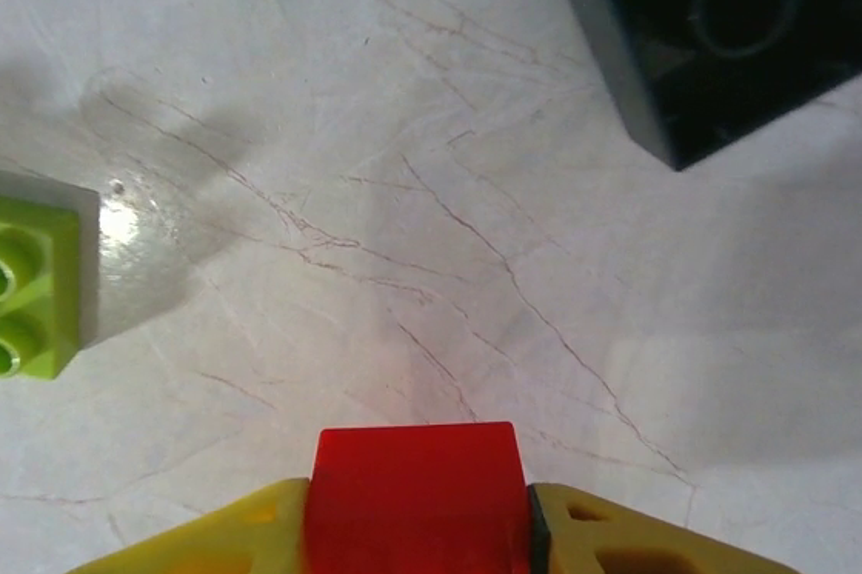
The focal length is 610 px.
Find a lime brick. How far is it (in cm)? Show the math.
Location: (3, 254)
Edges: (5, 197), (5, 376)
Size in pixels = 376 − 197 = 179 px
True size ≈ 3.1 cm
Depth = focal length × true size ÷ size in pixels = 610 × 3.1 ÷ 179 = 10.6 cm
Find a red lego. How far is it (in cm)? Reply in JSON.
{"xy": [417, 511], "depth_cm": 8.0}
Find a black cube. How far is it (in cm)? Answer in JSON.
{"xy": [719, 23], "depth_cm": 7.6}
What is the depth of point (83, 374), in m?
0.124
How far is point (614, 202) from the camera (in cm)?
11.0
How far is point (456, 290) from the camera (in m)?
0.117
